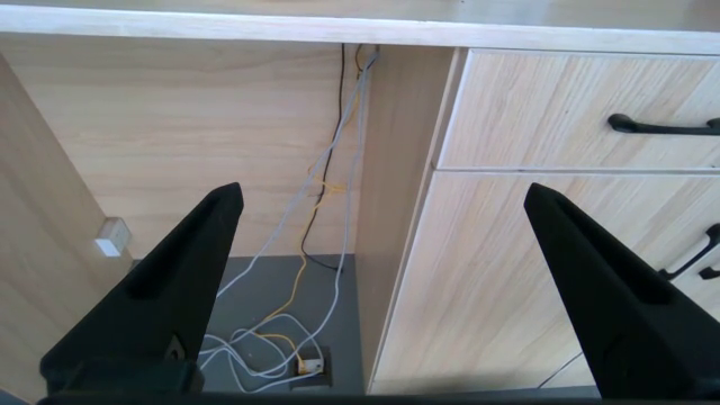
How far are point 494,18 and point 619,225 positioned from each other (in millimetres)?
327

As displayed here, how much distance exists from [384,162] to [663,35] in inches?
15.50

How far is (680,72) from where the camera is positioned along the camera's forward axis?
304 mm

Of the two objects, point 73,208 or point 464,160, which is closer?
point 464,160

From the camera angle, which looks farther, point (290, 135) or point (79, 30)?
point (290, 135)

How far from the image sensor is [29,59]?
680 millimetres

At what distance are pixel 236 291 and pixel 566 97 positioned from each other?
0.98 m

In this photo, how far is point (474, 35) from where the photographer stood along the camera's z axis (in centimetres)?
27.9

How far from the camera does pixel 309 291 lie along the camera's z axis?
3.552ft

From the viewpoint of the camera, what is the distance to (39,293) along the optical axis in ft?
2.46

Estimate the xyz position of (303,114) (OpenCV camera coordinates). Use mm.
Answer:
(-121, -216, 801)

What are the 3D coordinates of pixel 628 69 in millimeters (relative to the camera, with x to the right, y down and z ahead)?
(220, -120, 301)

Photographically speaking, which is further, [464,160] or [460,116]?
[464,160]

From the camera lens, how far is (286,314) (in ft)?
3.41

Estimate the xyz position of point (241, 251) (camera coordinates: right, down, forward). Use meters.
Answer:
(-0.362, 0.113, 1.145)

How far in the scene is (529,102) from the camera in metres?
0.32

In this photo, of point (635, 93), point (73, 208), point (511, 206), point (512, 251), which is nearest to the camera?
point (635, 93)

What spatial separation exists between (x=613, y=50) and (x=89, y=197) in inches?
40.91

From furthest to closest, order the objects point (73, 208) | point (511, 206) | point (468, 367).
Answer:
1. point (73, 208)
2. point (468, 367)
3. point (511, 206)

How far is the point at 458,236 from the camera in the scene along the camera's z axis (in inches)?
18.34

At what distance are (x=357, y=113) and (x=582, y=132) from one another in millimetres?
513

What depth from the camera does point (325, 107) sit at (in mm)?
791

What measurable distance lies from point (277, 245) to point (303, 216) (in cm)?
15.7
